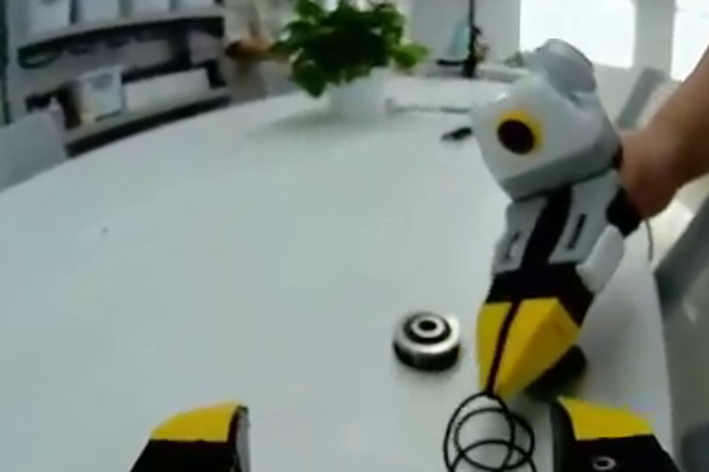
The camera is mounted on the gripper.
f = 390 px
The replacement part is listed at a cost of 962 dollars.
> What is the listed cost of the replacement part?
The replacement part is listed at 962 dollars.
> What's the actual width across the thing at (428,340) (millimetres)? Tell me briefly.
Close to 40 mm.
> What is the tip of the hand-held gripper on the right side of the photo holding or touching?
Its tip appears to be holding or touching some thin black loops.
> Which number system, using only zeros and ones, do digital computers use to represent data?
The binary system.
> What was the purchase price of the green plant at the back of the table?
The photo cannot show this.
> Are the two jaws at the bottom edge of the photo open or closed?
Open.
